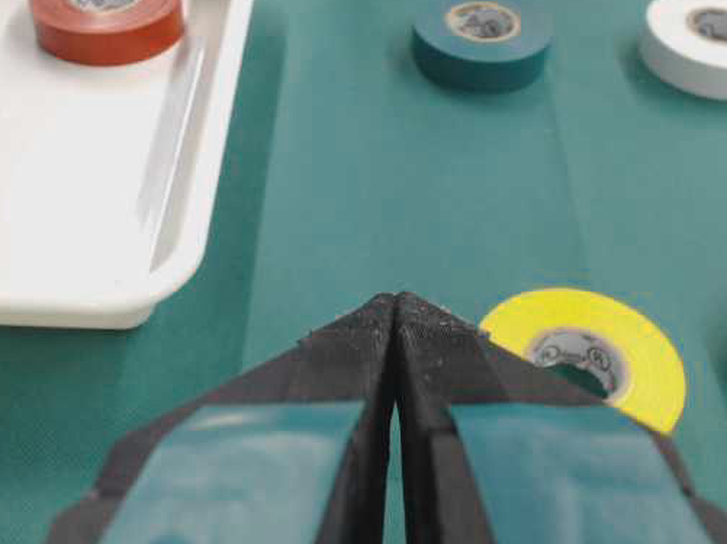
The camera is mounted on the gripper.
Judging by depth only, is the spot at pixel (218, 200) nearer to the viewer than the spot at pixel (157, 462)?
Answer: no
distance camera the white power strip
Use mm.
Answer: I don't see a white power strip.
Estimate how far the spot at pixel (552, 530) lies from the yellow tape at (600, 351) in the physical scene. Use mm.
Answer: 272 millimetres
